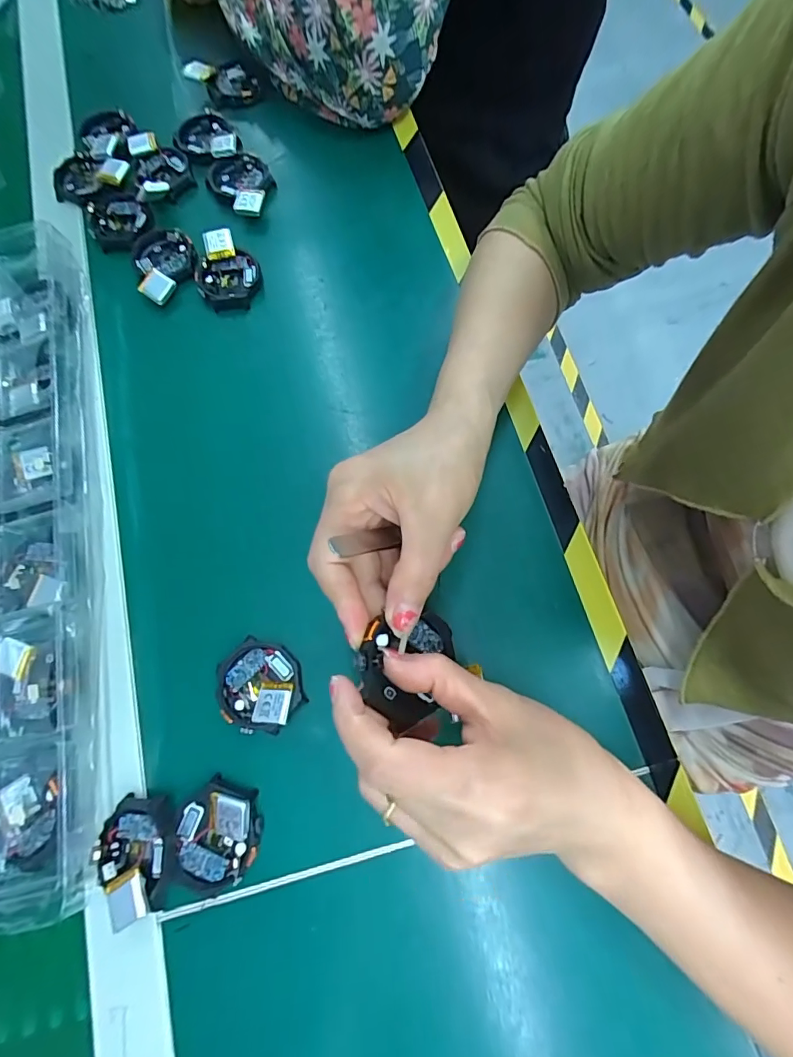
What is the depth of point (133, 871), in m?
0.238
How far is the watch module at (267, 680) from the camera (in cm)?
27.4
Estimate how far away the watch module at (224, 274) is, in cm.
35.6
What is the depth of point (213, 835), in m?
0.243
